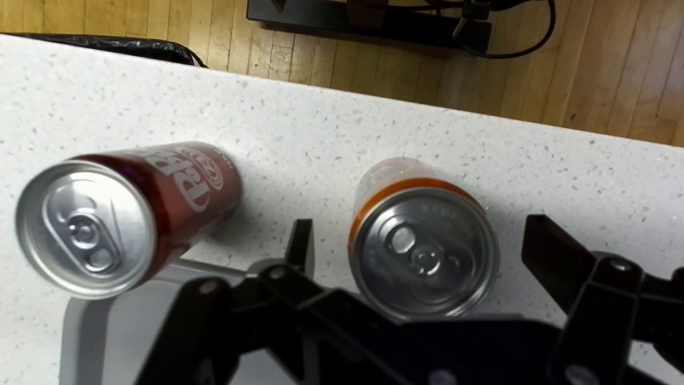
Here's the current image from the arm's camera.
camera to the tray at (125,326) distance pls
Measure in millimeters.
270 millimeters
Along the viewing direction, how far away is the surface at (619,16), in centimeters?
100.9 centimeters
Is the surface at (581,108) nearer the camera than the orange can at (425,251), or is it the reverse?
The orange can at (425,251)
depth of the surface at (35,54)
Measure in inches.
9.6 inches
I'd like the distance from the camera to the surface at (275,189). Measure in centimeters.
25.1 centimeters
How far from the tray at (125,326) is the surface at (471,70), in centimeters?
102.5 centimeters
